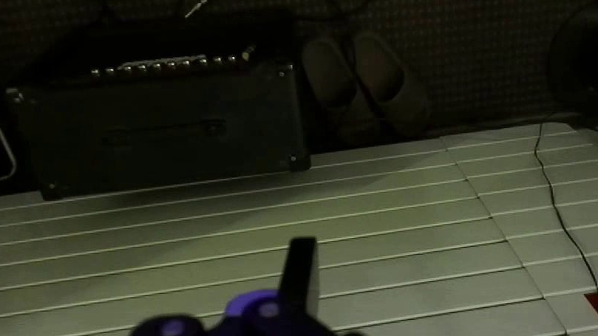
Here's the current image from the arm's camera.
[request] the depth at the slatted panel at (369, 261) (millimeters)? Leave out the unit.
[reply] 870
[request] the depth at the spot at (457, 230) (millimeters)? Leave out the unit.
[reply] 913
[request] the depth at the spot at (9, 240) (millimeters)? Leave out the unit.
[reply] 1108
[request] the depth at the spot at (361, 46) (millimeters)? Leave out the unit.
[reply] 1261
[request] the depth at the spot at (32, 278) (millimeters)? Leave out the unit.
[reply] 975
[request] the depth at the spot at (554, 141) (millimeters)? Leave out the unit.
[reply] 1185
